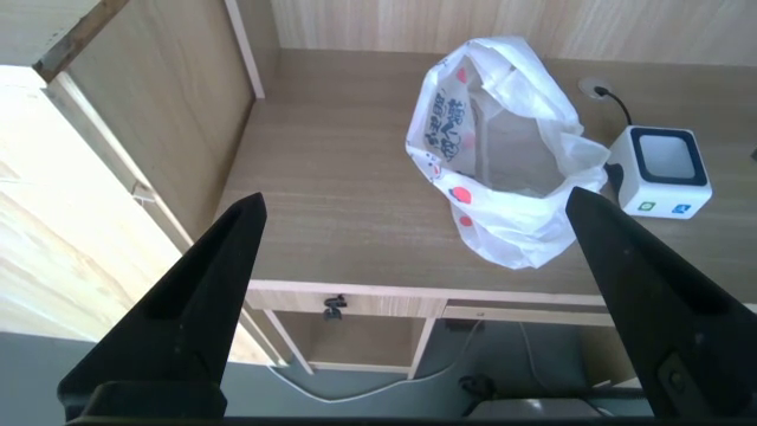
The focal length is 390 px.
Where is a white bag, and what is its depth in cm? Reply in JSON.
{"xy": [500, 152], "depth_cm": 59.2}
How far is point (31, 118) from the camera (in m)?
0.327
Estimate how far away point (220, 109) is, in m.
0.555
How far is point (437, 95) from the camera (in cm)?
56.1
